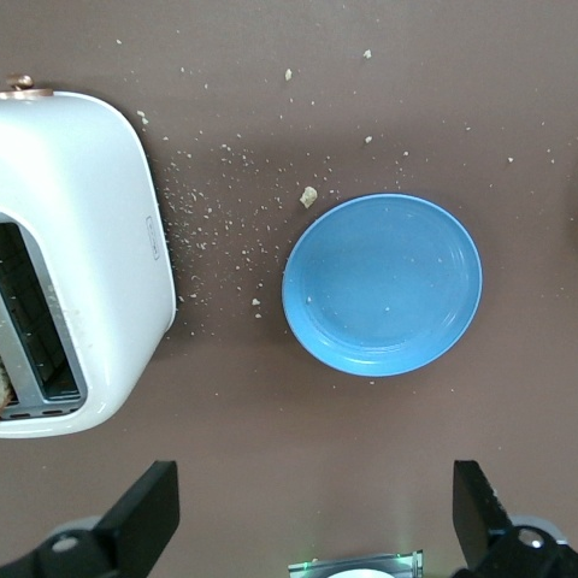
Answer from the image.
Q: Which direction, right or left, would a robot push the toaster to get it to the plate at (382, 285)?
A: right
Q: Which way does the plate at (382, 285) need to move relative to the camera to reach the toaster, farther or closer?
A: closer
